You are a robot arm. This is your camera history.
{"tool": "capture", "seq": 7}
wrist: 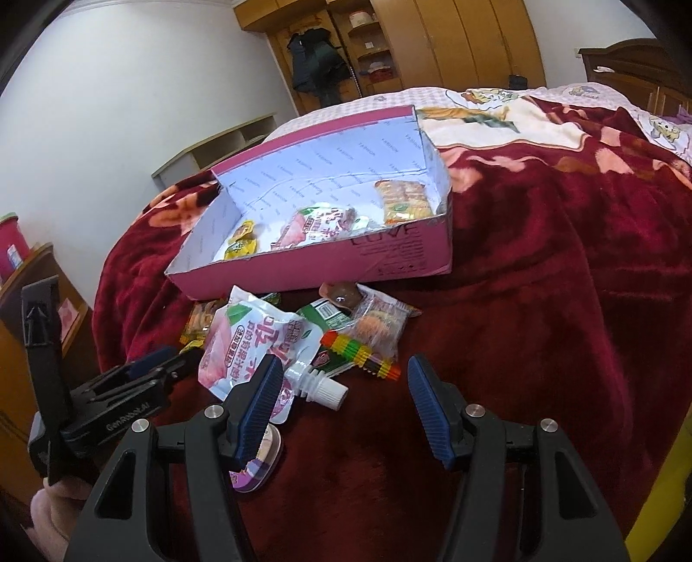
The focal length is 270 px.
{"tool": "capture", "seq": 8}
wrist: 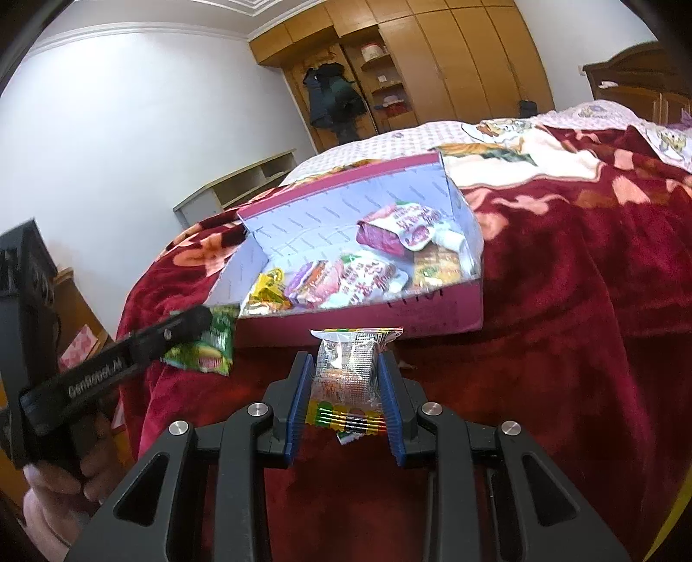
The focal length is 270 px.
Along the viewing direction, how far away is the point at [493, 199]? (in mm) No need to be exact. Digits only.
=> 281
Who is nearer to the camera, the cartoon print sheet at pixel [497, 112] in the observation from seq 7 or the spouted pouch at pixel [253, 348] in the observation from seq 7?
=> spouted pouch
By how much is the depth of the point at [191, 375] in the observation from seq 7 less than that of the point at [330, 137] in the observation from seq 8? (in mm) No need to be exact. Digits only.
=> 2964
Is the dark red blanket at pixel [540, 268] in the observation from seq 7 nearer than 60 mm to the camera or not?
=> No
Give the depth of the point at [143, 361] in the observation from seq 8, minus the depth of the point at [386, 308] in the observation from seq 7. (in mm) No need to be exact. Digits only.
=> -59
